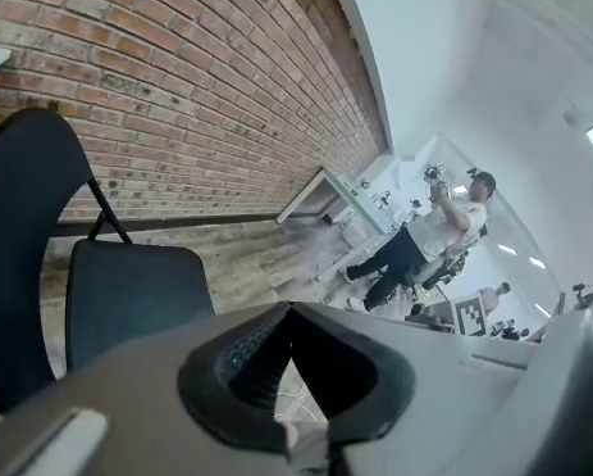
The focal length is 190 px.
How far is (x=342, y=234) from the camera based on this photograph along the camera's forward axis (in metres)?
3.181

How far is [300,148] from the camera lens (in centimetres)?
122.0

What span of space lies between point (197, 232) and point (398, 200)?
4.789m

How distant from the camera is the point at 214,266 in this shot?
3.735 feet

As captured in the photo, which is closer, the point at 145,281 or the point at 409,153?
the point at 145,281

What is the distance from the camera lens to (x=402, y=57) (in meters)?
0.748

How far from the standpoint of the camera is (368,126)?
1547mm

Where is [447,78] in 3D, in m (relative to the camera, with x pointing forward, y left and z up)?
(1.251, -1.555, 1.520)

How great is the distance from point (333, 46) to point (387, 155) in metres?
2.193

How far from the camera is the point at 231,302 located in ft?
3.508

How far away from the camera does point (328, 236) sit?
271.7cm

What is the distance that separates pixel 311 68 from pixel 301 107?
0.220m

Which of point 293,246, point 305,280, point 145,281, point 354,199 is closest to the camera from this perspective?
point 145,281

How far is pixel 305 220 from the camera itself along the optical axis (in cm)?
254.0

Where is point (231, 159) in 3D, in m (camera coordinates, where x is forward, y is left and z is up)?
(0.931, 0.346, 0.407)

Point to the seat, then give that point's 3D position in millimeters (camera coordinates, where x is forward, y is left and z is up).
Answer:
(126,288), at (407, 439, -146)

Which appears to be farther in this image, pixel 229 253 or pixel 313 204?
pixel 313 204

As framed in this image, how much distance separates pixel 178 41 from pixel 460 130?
3.365m
